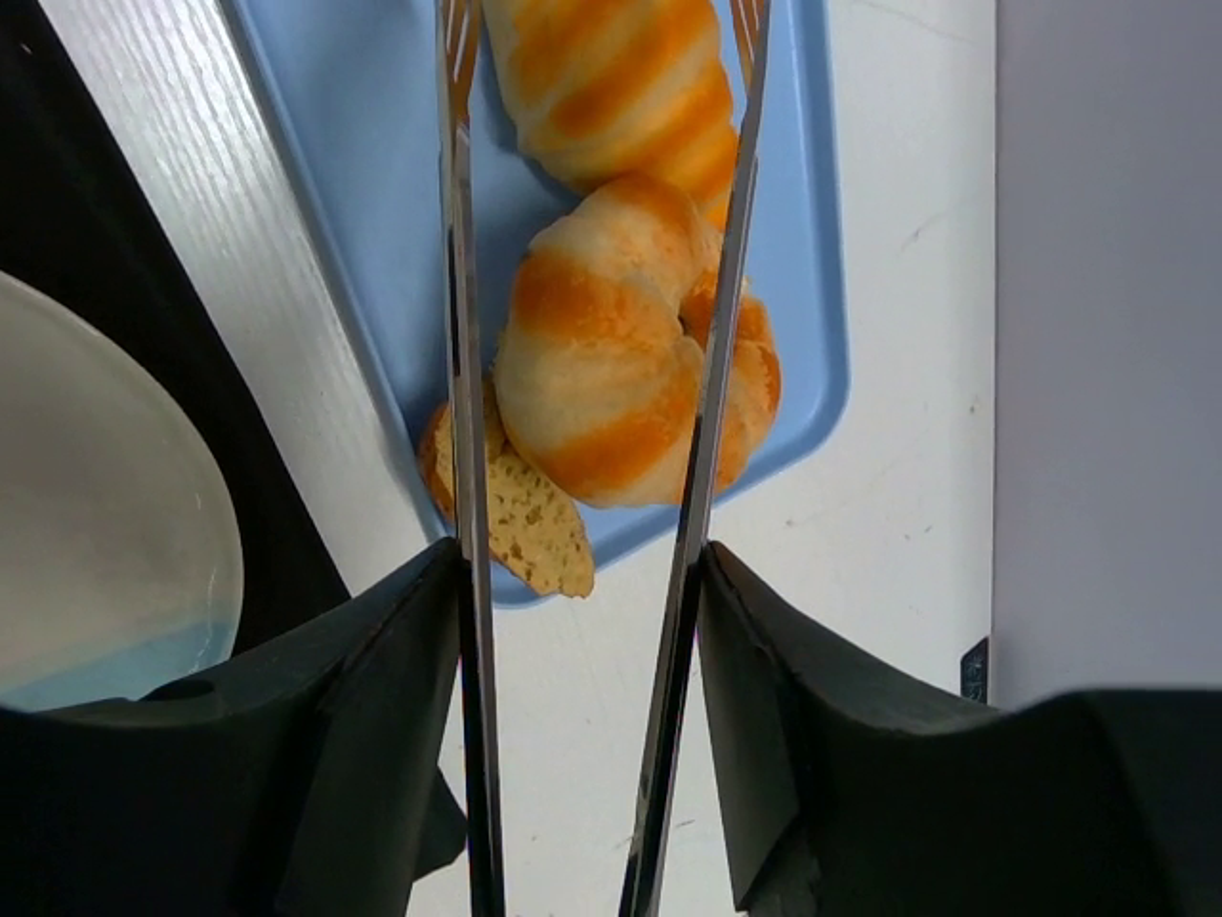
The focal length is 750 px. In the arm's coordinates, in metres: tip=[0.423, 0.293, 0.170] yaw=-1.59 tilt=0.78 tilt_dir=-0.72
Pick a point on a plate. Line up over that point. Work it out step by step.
Plate: pixel (121, 543)
Going straight down, the gripper lands at: (372, 403)
Offset right in the image ≈ -0.082 m
Offset up in the image ≈ -0.032 m
Image right, in the arm's axes = (cos(yaw), sin(yaw)) = (cos(-1.59), sin(-1.59)) = (-0.019, -1.000)
Image up, in the arm's axes = (-sin(yaw), cos(yaw)) = (1.000, -0.019)
Move = offset right × image right + offset up × image up = -0.082 × (-0.019, -1.000) + (-0.032) × (1.000, -0.019) = (-0.030, 0.083) m
Target = tip + move = (0.423, 0.293) + (-0.030, 0.083) = (0.393, 0.376) m
Length of the move = √((-0.030)² + 0.083²) = 0.088 m
Lined up before moving (within 0.02 m)? 0.088 ≥ 0.02, so no
